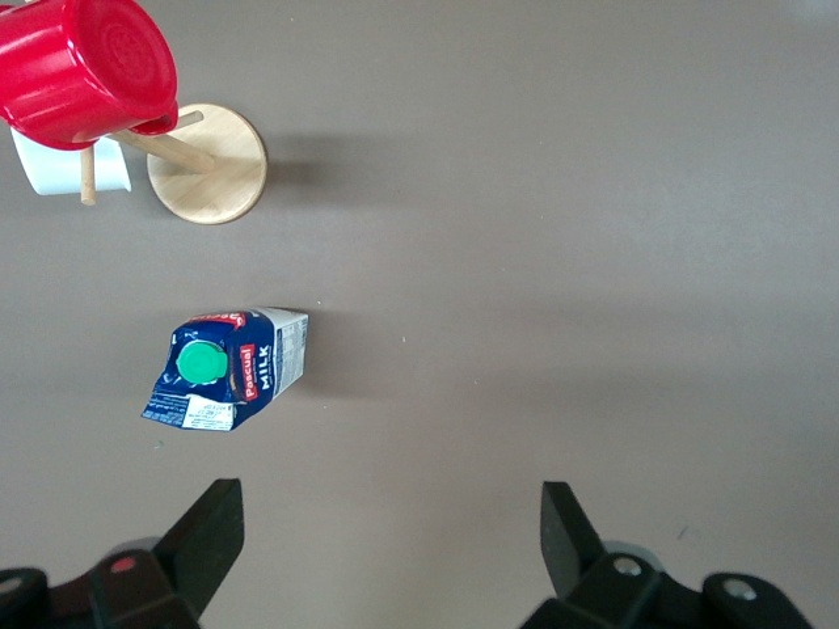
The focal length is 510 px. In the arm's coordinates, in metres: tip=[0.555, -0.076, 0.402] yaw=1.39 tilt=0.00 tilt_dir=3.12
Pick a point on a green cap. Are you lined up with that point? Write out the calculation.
Green cap: pixel (202, 361)
Spot straight below the gripper: (415, 344)
Offset right in the image ~ -0.154 m
Offset up in the image ~ 0.018 m (measured in the arm's xy plane; from this camera angle, the point appears below the landing spot)
Image right, in the arm's axes = (cos(yaw), sin(yaw)) = (cos(1.39), sin(1.39)) = (0.180, 0.984)
Image up, in the arm's axes = (-sin(yaw), cos(yaw)) = (-0.984, 0.180)
Move = offset right * image right + offset up * image up = -0.154 * (0.180, 0.984) + 0.018 * (-0.984, 0.180) = (-0.045, -0.148) m
Target = tip + move = (0.555, -0.076) + (-0.045, -0.148) = (0.510, -0.224) m
Length of the move = sqrt((-0.045)**2 + (-0.148)**2) = 0.155 m
Lined up (within 0.02 m)? 0.155 >= 0.02, so no
